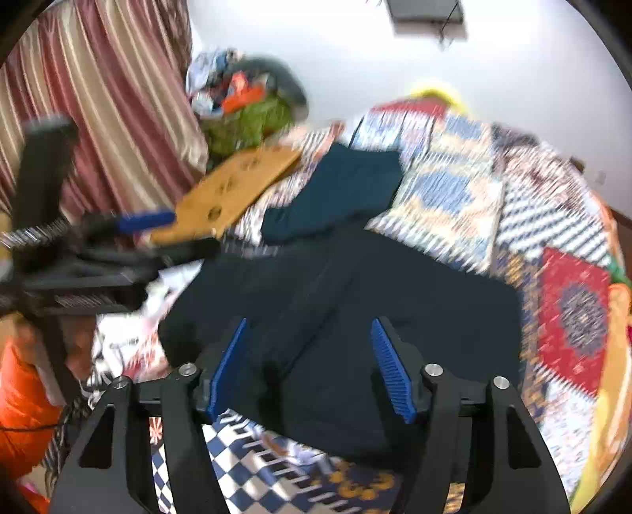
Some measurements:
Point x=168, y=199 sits 141.0 centimetres from the camera.
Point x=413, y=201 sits 31.8 centimetres from the camera.
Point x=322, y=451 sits 12.7 centimetres from the camera.
